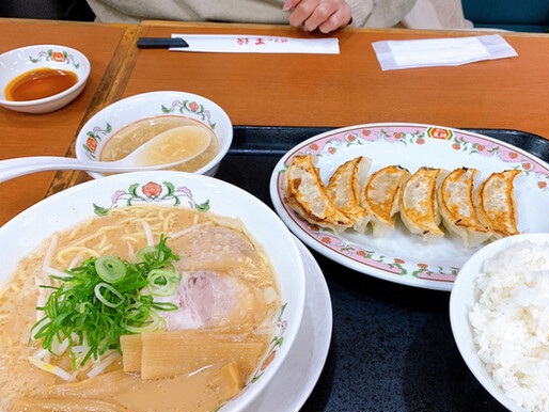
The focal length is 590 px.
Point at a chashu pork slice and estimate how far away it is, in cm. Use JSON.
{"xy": [214, 302], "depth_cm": 34.2}
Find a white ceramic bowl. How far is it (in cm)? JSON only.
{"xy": [154, 109], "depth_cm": 50.6}
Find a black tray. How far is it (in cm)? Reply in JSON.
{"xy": [400, 344], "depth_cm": 39.5}
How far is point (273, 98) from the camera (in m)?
0.584
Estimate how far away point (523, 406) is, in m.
0.322
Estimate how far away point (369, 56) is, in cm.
65.4
